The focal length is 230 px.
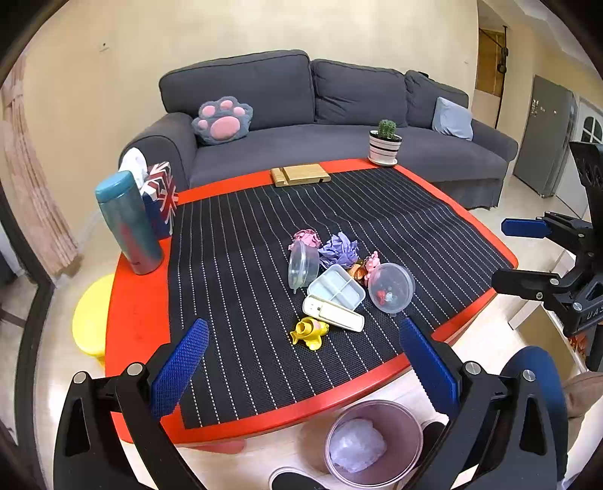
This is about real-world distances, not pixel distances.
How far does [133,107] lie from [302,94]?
3.417 ft

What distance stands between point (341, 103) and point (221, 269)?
1.20 meters

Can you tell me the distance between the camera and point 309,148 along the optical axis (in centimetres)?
80.1

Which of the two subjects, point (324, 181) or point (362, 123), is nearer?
point (324, 181)

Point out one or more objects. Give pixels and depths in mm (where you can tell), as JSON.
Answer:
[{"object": "pink wad", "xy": [306, 238]}, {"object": "striped mat", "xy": [241, 241], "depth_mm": 364}, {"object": "divided tray", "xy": [337, 290], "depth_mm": 275}, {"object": "bin", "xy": [373, 441], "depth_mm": 454}, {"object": "white case", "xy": [334, 313], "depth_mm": 245}]

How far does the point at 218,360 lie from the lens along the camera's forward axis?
8.76 inches

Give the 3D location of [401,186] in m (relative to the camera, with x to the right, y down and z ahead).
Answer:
(0.238, -0.169, 0.515)

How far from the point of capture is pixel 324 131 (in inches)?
39.66

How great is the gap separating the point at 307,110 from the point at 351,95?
0.890ft

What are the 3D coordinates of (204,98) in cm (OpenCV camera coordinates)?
(-47.1, -74.1, 83.4)

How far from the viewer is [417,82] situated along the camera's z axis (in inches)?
42.58

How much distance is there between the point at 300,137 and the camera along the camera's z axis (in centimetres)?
91.5

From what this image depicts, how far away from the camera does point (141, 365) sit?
6.3 cm

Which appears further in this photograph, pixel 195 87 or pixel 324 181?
pixel 195 87

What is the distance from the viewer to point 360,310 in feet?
0.90

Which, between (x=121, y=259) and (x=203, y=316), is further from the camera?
(x=121, y=259)

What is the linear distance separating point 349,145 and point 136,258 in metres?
0.83

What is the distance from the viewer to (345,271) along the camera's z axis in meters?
0.28
